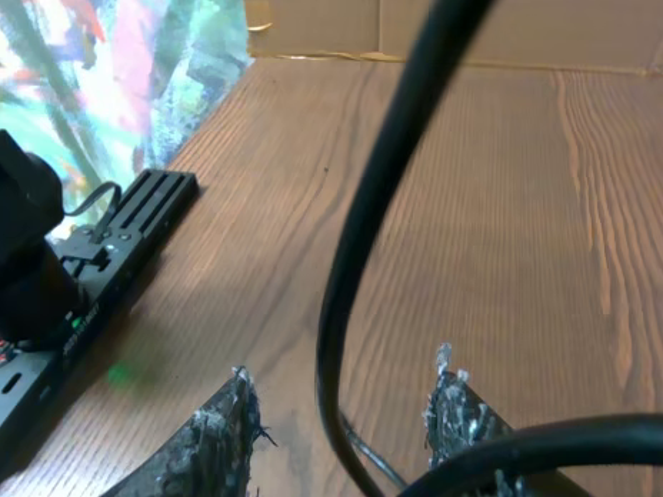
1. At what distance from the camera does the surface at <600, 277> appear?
15.0 inches
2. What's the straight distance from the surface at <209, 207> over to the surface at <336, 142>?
6.9 inches
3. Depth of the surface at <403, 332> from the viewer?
13.9 inches
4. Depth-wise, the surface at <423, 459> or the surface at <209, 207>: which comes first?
the surface at <423, 459>
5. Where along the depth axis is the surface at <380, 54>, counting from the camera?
28.2 inches
